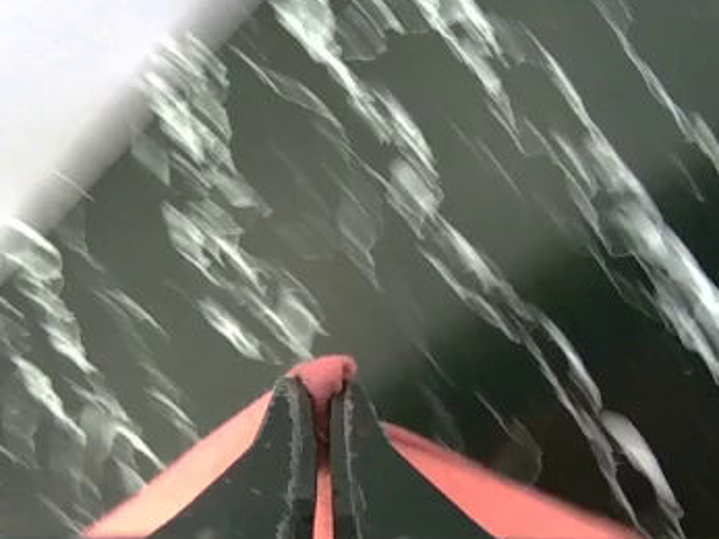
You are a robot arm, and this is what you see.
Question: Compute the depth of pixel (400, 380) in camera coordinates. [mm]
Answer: 357mm, roughly.

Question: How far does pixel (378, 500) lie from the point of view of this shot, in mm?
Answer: Maybe 90mm.

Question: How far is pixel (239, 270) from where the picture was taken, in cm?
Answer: About 40.4cm from the camera.

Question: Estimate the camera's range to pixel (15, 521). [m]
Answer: 0.473m from the camera.

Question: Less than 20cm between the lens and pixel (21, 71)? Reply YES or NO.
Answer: NO.

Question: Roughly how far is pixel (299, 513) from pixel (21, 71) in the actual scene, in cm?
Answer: It comes to 33.9cm.

